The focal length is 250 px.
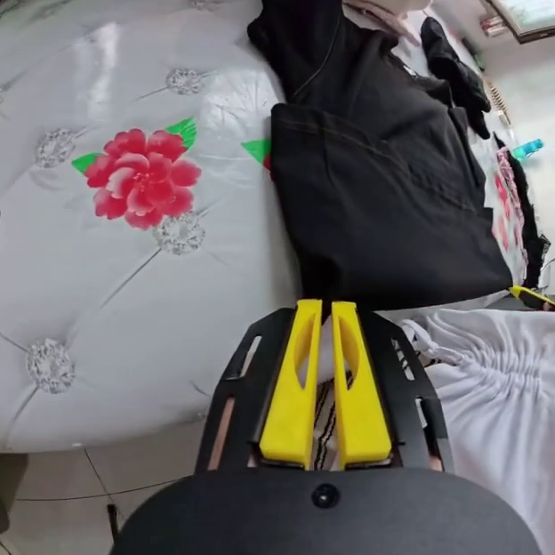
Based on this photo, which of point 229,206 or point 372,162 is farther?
point 372,162

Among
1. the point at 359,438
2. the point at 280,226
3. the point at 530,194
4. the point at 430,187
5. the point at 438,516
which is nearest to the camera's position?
the point at 438,516

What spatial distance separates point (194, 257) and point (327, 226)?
0.121 m

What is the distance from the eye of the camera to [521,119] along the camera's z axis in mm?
1131

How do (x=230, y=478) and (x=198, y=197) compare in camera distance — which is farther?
(x=198, y=197)

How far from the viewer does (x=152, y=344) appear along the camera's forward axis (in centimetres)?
16.9

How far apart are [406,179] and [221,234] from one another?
274 millimetres

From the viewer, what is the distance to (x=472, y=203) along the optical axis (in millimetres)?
447

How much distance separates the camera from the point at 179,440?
0.174 metres

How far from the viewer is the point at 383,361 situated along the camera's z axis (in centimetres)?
8.0

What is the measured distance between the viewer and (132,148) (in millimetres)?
178

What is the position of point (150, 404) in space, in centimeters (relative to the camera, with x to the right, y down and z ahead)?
(-9.9, 9.0, 16.3)

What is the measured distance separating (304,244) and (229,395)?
6.57 inches

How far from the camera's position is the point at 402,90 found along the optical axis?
0.353m

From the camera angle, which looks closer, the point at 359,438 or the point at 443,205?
the point at 359,438

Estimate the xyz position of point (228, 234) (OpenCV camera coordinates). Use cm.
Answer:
(-4.1, -3.6, 20.7)

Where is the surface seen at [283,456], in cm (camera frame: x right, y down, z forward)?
(-0.1, 4.8, 5.7)

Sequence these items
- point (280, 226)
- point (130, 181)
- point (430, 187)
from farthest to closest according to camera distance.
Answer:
point (430, 187) → point (280, 226) → point (130, 181)

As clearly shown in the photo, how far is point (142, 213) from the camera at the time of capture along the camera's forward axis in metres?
0.178

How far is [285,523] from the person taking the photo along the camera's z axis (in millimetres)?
37

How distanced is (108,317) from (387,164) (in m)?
0.341

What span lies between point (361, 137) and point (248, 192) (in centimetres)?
16.2

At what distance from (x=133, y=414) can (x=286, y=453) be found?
0.159 m
